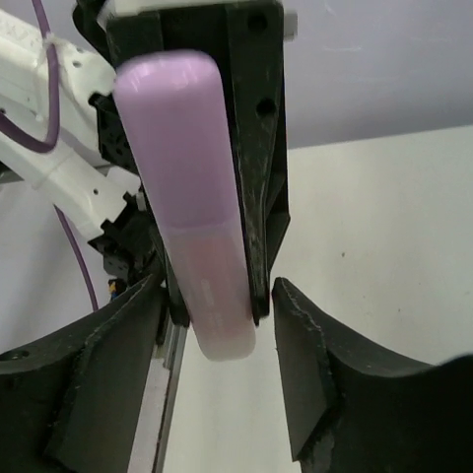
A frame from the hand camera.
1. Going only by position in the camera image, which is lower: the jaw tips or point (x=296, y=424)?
point (x=296, y=424)
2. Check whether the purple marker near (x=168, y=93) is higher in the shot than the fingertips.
yes
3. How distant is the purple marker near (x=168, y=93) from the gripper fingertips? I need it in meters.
0.084
